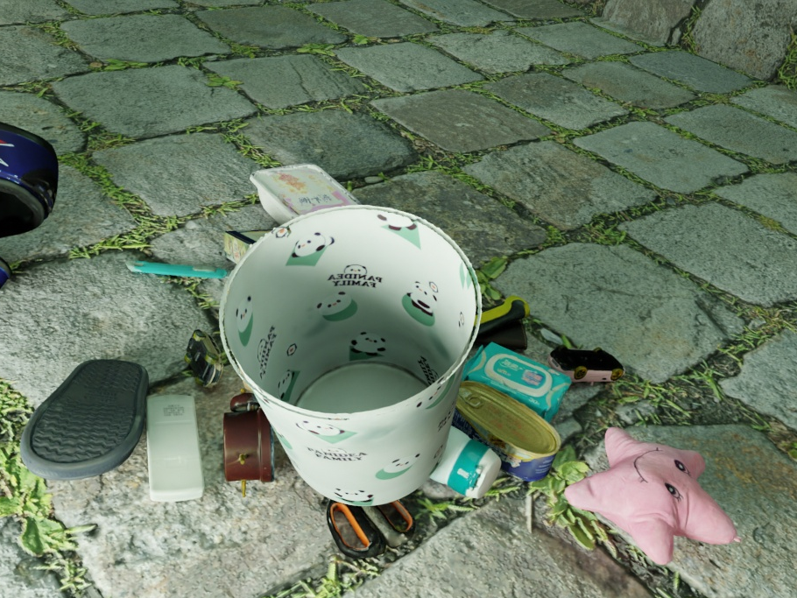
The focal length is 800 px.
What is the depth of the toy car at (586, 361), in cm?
111.4
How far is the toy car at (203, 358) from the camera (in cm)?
101.4
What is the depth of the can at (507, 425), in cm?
97.5
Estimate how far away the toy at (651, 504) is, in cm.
90.7
